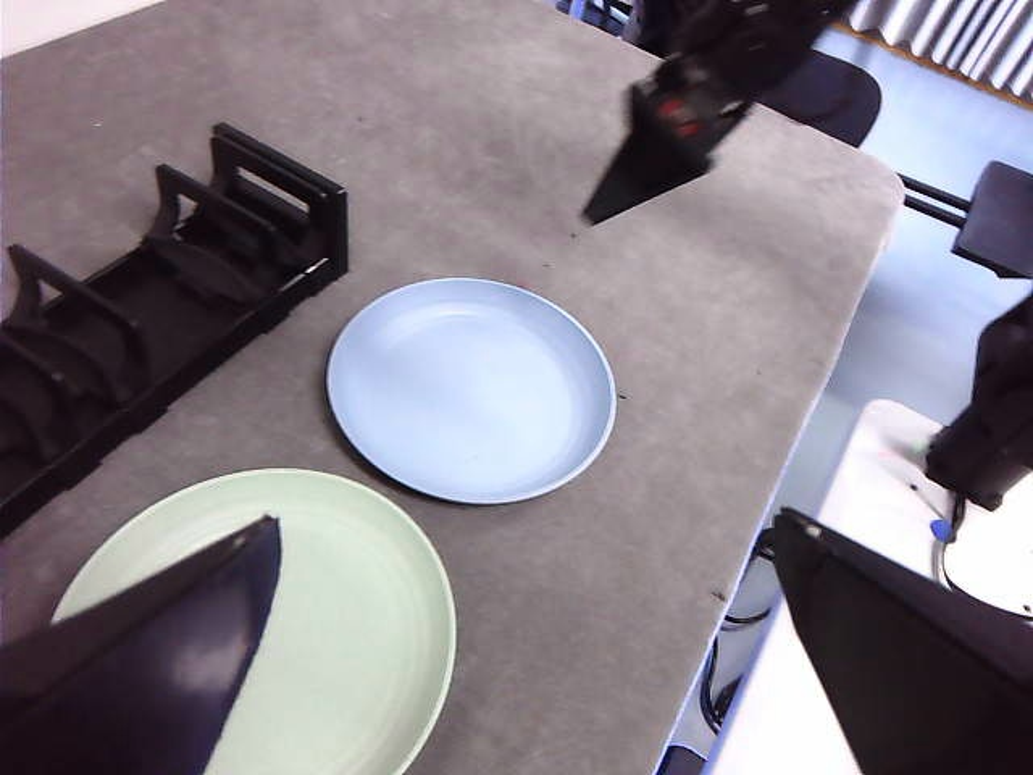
1. What's the minimum gripper opening that fits around the plate near (468, 386)?
20.3 cm
